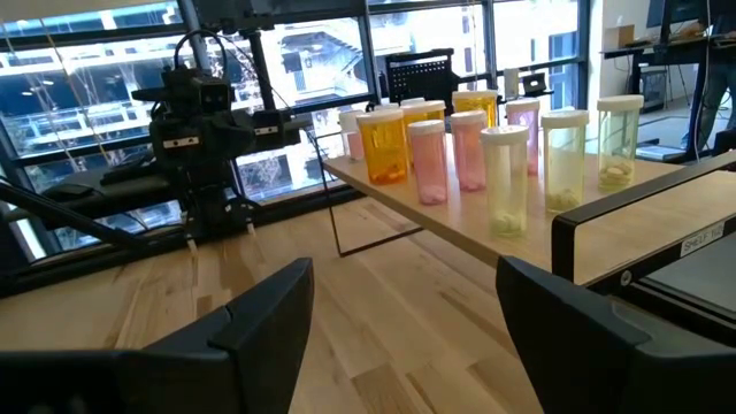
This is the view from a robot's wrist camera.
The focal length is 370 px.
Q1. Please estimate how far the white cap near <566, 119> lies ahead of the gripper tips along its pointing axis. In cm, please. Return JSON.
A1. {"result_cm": 12.4}

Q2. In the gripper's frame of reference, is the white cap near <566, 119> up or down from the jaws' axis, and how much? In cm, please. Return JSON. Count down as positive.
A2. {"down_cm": -2.9}

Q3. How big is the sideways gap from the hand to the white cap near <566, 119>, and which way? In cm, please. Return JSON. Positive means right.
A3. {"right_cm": 10.0}

